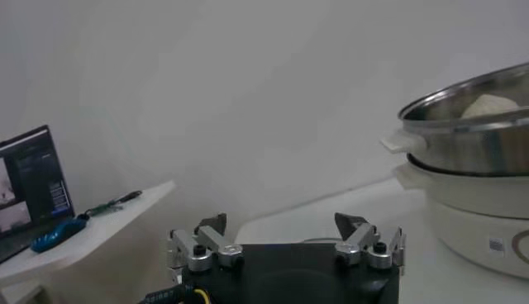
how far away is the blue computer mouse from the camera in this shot 0.499 meters
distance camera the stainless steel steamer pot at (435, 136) 0.340 meters
